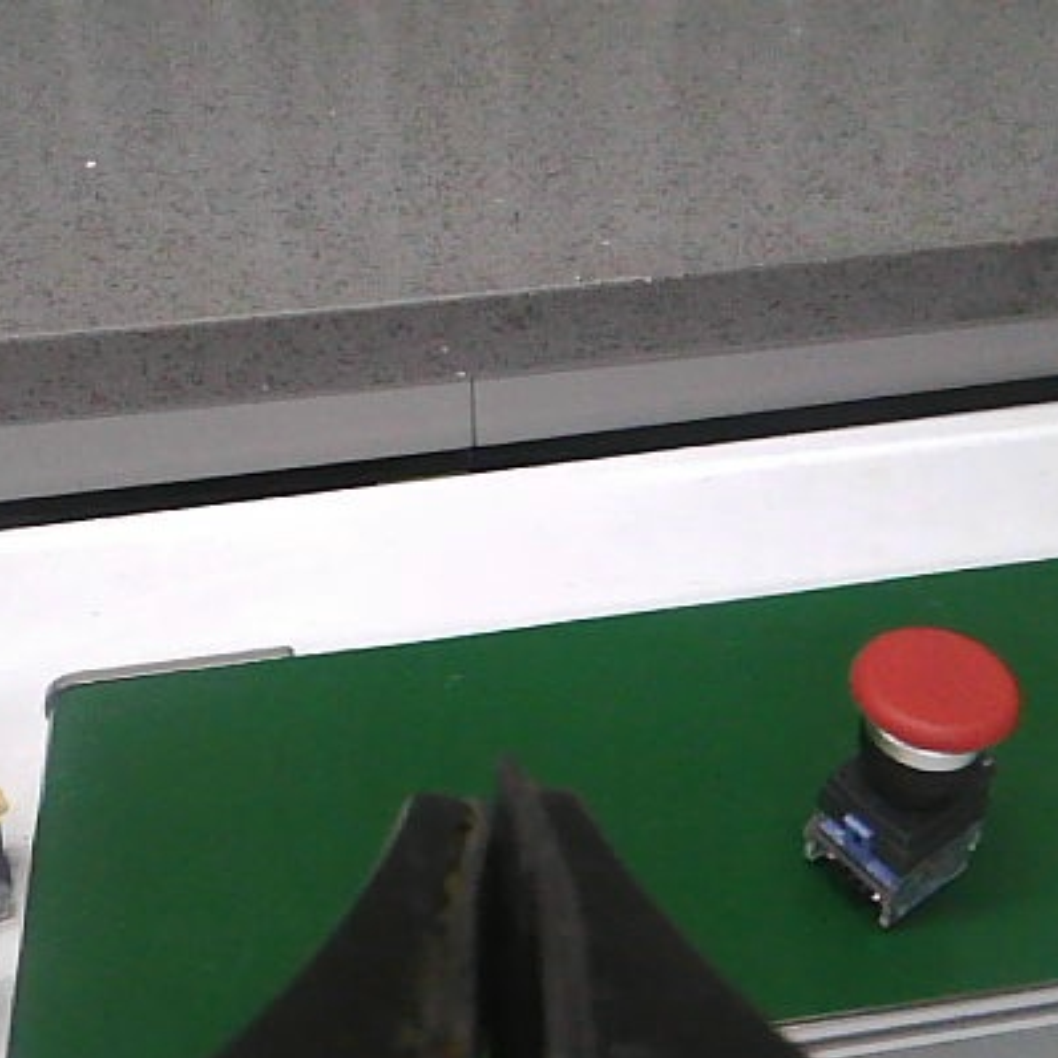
Suppose the picture is spun 180°: on which side of the red button at (926, 684) does the green conveyor belt at (216, 817) land, left or right?
right
If the image were mirrored left-to-right, which side would the red button at (926, 684) be on relative to the green conveyor belt at (216, 817), right or left?
left
